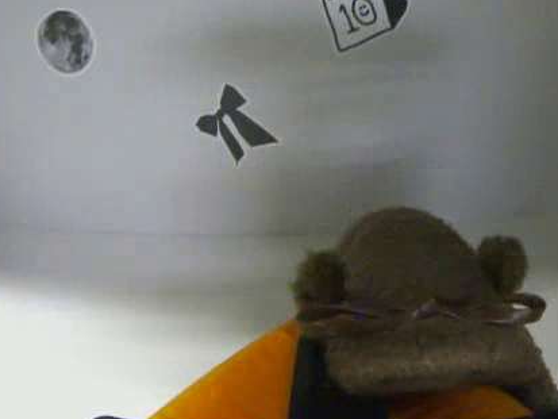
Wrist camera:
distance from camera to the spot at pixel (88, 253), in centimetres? 28.9 cm
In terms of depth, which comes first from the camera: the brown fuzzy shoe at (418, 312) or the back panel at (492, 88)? the brown fuzzy shoe
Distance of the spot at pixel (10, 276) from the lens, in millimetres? 268 mm
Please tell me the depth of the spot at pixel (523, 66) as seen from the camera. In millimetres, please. 194 mm
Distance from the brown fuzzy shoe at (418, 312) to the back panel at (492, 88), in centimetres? 15.8 cm
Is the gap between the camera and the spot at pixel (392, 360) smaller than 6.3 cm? no
